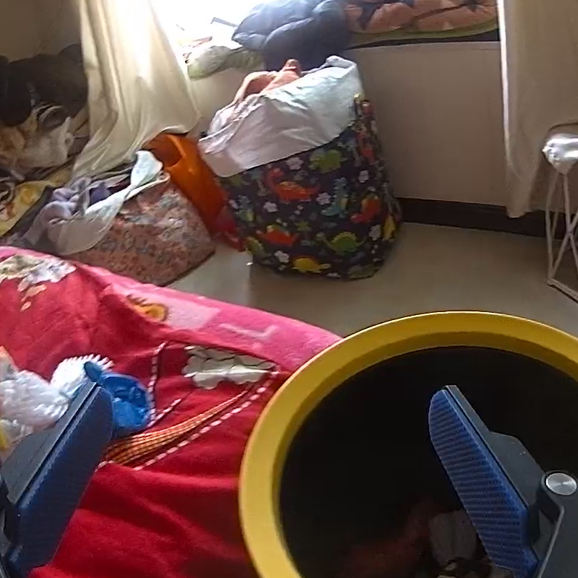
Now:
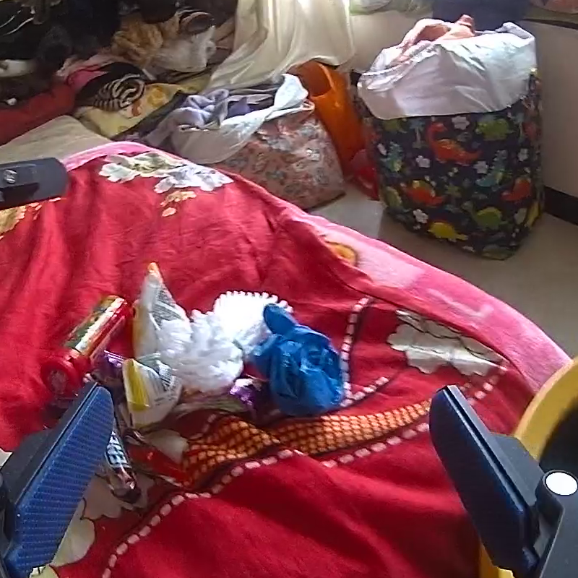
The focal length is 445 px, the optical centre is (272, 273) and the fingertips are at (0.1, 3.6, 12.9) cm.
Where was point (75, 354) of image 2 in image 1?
out of view
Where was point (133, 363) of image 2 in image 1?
out of view
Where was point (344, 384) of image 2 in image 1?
[150, 410]
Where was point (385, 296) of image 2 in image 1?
[177, 338]
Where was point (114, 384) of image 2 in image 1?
out of view
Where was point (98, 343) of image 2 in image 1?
out of view
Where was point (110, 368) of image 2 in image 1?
out of view
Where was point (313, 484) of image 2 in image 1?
[121, 482]
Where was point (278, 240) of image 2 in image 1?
[100, 312]
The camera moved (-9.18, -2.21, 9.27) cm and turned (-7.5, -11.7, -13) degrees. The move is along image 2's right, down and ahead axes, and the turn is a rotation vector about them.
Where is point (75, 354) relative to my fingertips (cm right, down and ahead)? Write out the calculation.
Same point in image 1: out of view, so can't triangulate
Depth by eye ≈ 26.6 cm
Right of the camera ≈ -12.8 cm
Down from the camera ≈ 5.3 cm
From the fingertips = (right, down, depth) − fingertips = (-12.8, 5.3, 26.6) − (0.1, 3.6, 12.9) = (-12.9, 1.7, 13.7) cm
Between the fingers? no
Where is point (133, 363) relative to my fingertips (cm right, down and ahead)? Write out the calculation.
Same point in image 1: out of view, so can't triangulate
Depth by eye ≈ 23.6 cm
Right of the camera ≈ -7.8 cm
Down from the camera ≈ 5.0 cm
From the fingertips = (right, down, depth) − fingertips = (-7.8, 5.0, 23.6) − (0.1, 3.6, 12.9) = (-7.9, 1.4, 10.7) cm
Between the fingers? no
